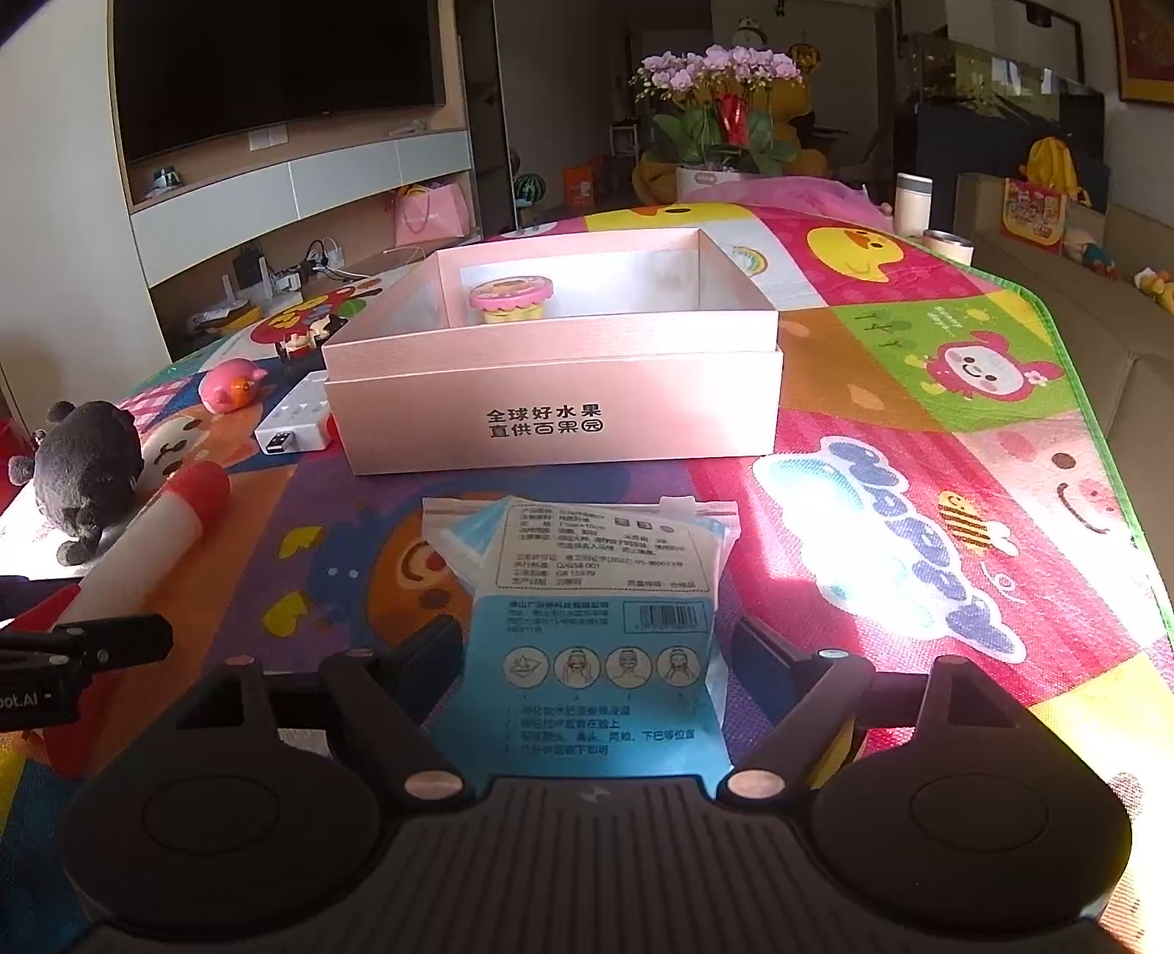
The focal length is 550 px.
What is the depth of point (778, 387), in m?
0.216
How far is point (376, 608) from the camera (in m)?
0.183
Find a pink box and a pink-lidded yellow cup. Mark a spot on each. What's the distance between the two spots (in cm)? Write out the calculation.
Pink box: pixel (654, 356), depth ≈ 21.1 cm
Pink-lidded yellow cup: pixel (503, 299), depth ≈ 31.7 cm
Gap across the image ≈ 10.2 cm
Depth gap = 31.7 − 21.1 = 10.6 cm
Total distance = √(gap across the image² + depth gap²) = √(10.2² + 10.6²) = 14.7 cm
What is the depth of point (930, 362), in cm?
36.8
